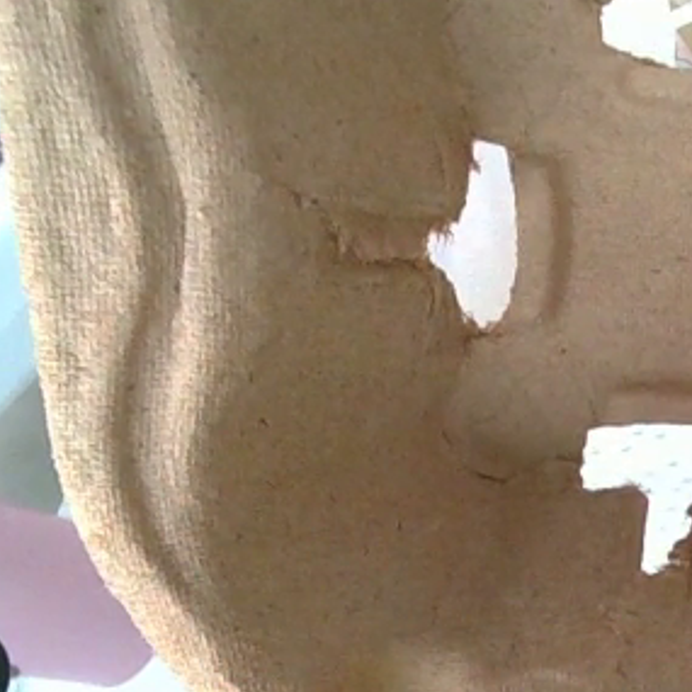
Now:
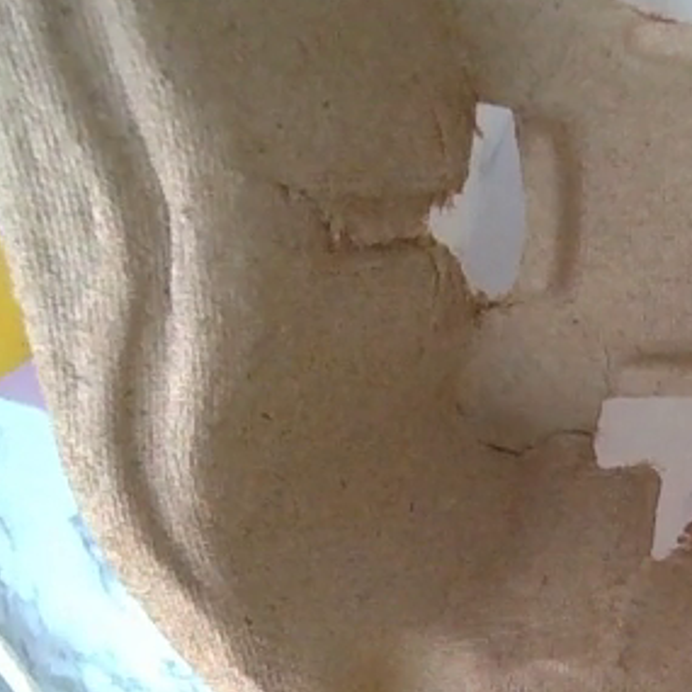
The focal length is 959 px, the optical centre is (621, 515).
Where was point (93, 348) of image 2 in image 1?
moved
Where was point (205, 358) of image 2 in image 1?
moved
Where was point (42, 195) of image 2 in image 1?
moved
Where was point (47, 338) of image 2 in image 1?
moved
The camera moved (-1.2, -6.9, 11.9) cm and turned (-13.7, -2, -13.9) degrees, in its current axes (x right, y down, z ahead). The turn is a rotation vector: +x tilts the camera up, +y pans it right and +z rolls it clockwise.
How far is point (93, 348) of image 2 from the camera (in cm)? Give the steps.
Same point in image 1: it moved, so can't triangulate
Depth ≈ 7.9 cm
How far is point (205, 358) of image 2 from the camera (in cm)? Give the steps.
Same point in image 1: it moved, so can't triangulate
Depth ≈ 8.0 cm
